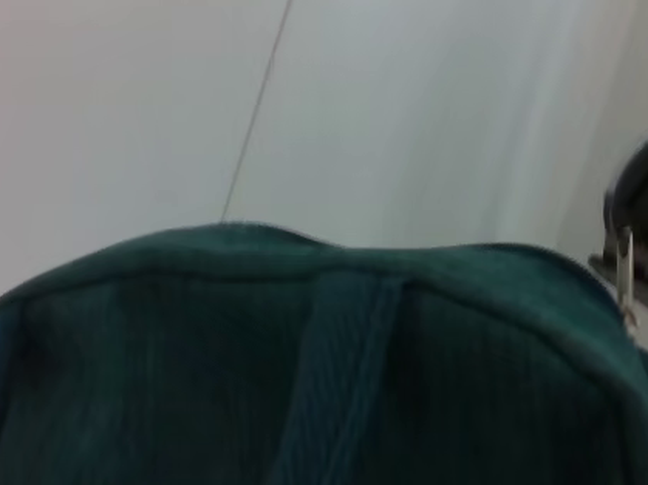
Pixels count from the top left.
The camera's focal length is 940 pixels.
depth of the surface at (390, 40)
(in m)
0.79 meters
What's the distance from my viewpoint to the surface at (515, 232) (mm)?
1282 millimeters
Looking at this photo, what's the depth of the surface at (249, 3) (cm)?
60 centimeters
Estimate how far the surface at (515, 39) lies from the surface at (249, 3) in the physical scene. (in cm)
51 centimeters
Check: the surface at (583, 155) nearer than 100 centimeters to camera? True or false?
False
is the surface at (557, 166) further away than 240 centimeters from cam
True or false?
False
